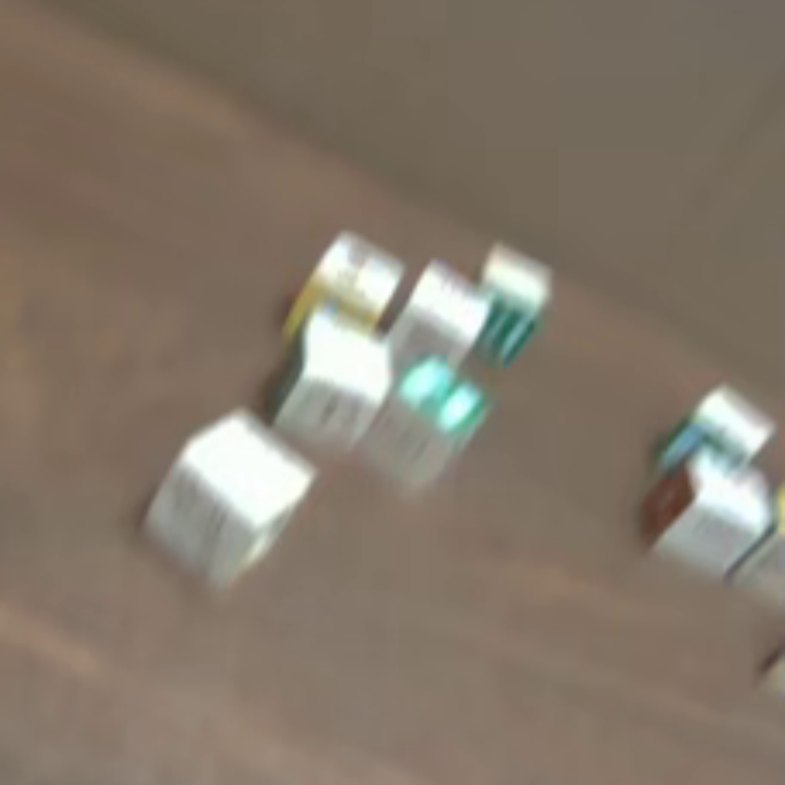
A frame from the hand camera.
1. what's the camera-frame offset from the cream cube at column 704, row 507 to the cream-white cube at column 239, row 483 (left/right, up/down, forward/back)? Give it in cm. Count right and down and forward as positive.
(-17.3, -1.3, -11.1)
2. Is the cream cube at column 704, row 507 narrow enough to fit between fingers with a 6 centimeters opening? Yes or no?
yes
